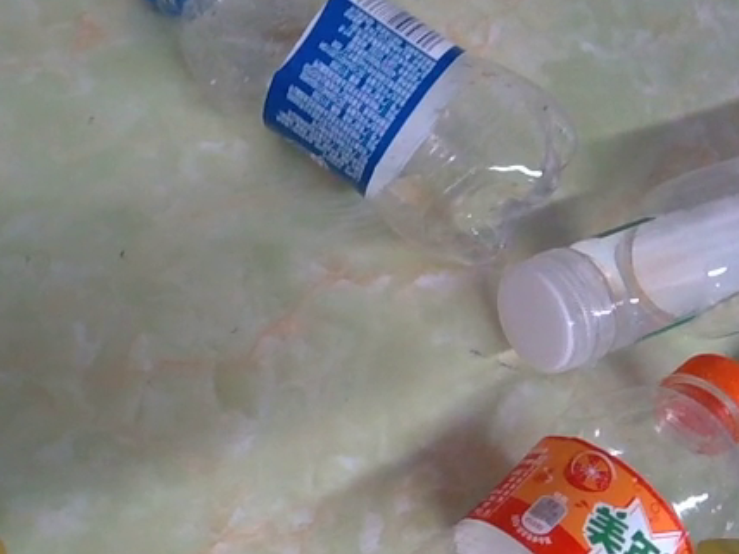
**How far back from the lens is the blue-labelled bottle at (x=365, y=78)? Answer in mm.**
199 millimeters

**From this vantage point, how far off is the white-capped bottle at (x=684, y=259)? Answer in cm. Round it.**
24 centimeters

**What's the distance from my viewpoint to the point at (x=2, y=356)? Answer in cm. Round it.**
19 centimeters

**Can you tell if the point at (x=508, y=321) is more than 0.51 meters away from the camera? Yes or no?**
No

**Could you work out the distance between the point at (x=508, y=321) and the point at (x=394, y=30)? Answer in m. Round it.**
0.11 meters

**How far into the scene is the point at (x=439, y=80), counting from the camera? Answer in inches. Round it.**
8 inches

